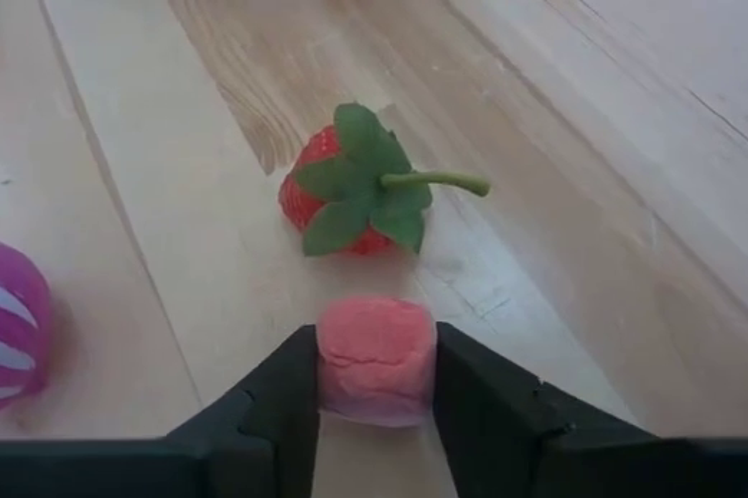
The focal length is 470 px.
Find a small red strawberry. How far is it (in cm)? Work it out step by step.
Pixel: (353, 194)
Endpoints: (299, 158), (422, 234)
Size in the image = sqrt((422 - 299)^2 + (234 - 158)^2) = 145 px
True size: about 3.4 cm
Depth = focal length * true size / size in the image = 470 * 3.4 / 145 = 11.0 cm
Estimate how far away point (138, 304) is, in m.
0.133
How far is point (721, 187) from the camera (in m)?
0.113
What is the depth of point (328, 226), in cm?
10.1
